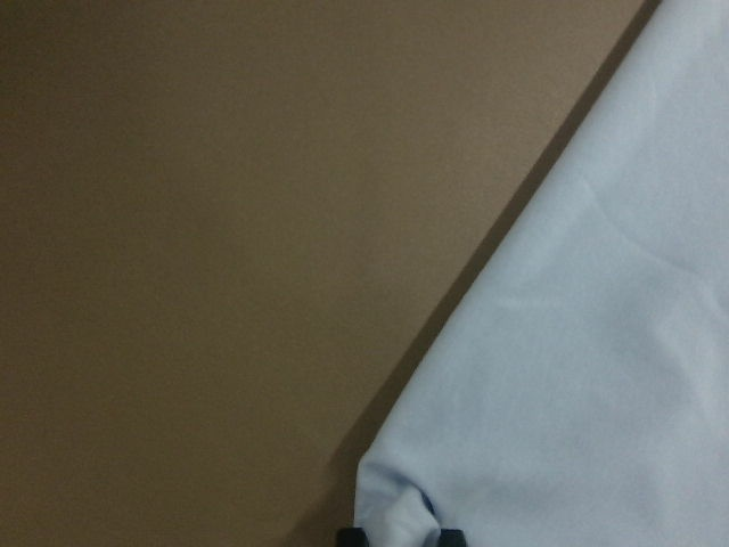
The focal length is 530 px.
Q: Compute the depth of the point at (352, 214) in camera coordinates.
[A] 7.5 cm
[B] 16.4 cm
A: B
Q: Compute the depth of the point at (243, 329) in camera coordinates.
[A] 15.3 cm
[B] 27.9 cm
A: A
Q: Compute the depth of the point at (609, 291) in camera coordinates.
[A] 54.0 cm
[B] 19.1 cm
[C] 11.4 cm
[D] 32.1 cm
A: B
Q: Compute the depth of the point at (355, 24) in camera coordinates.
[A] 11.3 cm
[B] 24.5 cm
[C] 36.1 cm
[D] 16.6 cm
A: D
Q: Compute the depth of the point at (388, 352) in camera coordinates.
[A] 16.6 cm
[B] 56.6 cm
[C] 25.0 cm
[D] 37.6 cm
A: A
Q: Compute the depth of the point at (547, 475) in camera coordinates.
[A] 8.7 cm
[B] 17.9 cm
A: B
